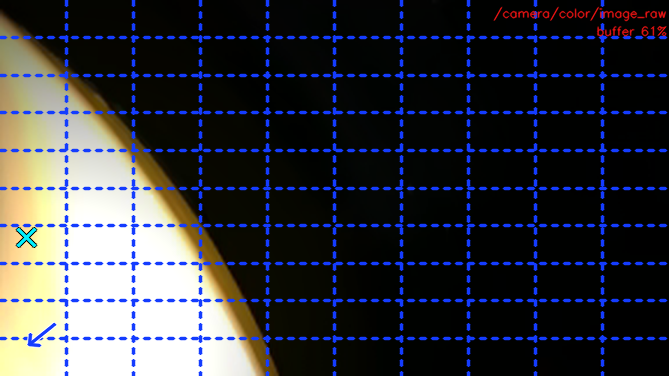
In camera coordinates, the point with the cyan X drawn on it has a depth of 0.097m.
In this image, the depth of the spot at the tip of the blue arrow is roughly 0.099m.
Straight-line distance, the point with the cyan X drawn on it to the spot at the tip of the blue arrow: 0.015m.
